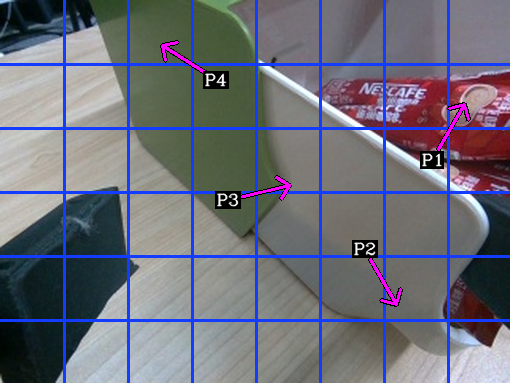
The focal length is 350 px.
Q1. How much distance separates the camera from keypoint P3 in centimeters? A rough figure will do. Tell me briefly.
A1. 14 centimetres, roughly.

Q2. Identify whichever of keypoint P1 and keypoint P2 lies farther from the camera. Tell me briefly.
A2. Looks like keypoint P1.

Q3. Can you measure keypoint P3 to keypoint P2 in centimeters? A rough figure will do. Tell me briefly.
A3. Roughly 6 centimetres in a straight line.

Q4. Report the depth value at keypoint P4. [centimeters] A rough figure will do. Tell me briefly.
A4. Somewhere near 15 centimetres.

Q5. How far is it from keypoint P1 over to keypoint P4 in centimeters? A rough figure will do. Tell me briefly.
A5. Straight line: 14 centimetres.

